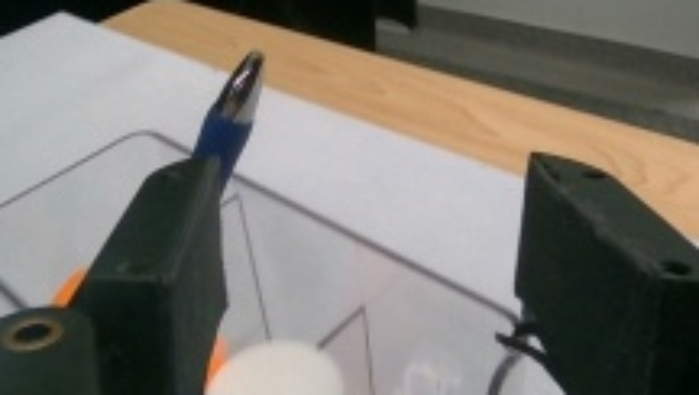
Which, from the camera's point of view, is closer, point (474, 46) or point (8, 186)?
point (8, 186)

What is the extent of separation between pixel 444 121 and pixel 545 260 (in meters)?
0.32

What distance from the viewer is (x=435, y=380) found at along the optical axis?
0.519ft

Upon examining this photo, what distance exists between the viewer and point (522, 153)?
38.3 cm

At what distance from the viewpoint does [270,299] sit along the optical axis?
19.3cm

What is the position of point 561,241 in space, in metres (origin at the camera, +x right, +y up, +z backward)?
(0.027, -0.006, -0.092)

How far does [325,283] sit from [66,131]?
0.969 ft

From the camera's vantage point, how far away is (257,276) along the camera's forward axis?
192mm

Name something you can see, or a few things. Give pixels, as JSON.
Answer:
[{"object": "clear box", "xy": [338, 270]}]

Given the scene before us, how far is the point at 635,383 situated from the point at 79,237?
0.16m

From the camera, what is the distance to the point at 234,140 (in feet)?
0.56

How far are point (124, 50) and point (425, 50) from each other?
140.3cm

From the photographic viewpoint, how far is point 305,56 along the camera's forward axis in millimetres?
500

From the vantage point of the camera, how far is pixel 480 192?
12.92 inches

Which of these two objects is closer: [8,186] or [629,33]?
[8,186]

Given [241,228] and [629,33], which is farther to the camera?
[629,33]

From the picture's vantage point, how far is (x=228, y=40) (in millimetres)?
532

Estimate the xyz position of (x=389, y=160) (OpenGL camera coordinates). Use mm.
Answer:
(20, 19, -355)
